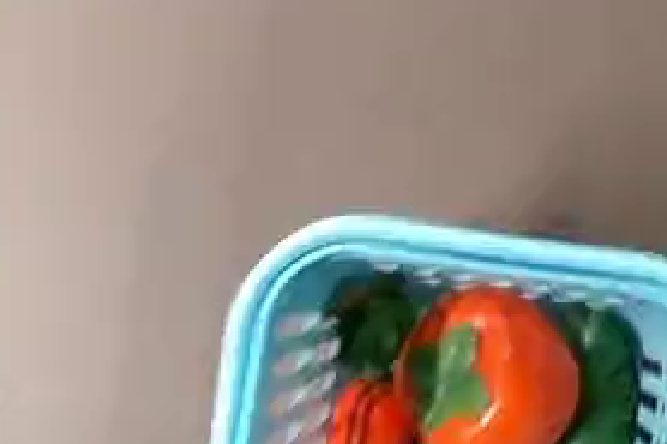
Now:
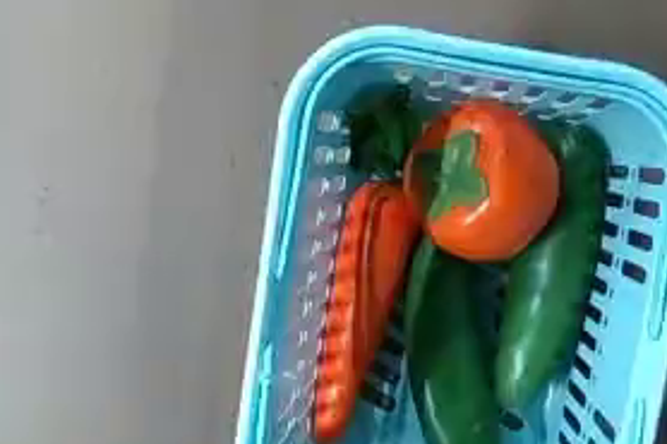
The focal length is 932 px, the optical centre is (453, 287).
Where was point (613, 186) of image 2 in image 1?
[645, 382]
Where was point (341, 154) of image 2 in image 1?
[325, 350]
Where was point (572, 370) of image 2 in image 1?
out of view
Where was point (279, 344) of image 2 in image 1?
out of view
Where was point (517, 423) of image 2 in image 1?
out of view
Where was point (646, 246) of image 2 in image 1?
out of view
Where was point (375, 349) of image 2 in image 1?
out of view
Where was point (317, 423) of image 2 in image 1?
out of view
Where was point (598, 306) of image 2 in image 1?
out of view
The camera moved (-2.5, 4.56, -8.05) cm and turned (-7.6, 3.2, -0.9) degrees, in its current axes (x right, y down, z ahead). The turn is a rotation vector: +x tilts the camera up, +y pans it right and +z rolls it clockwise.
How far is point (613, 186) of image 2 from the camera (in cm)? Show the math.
In image 1: (645, 382)
Lens distortion: small
Without the rotation = (645, 382) rotated by (7.6, -3.2, 0.9) degrees = (590, 260)
Disparity in y = 260 - 186 = 74 px
Pixels from centre = 260 - 287 = -27 px
Depth = (focal length * move down - pixels from centre * move ahead) / disparity = (932 * 4.56 - (-27) * (-8.05)) / 74 = (4249.92 - 217.35) / 74 = 4032.57 / 74 = 54.5 cm
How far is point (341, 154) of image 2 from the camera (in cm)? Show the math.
In image 1: (325, 350)
Lens distortion: small
Without the rotation = (325, 350) rotated by (7.6, -3.2, 0.9) degrees = (271, 224)
Disparity in x = 271 - 341 = -70 px
Pixels from centre = 271 - 453 = -182 px
Depth = (focal length * move right - pixels from centre * move ahead) / disparity = (932 * (-2.5) - (-182) * (-8.05)) / (-70) = (-2330 - 1465.1) / (-70) = -3795.1 / (-70) = 54.2 cm
